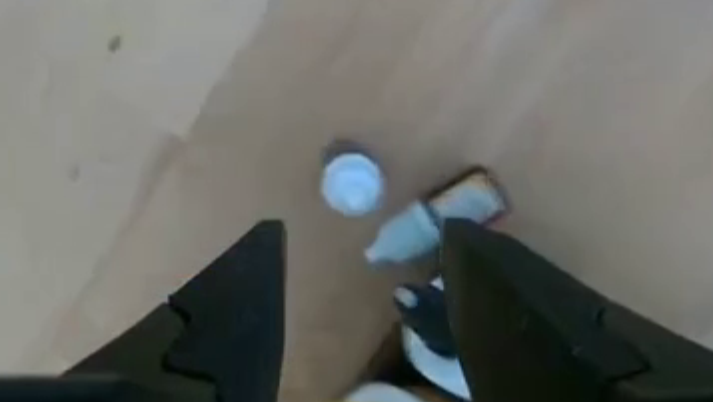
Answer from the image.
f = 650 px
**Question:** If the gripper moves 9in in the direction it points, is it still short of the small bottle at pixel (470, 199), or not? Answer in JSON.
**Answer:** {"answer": false}

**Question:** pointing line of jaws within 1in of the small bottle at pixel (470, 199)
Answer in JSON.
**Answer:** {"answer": false}

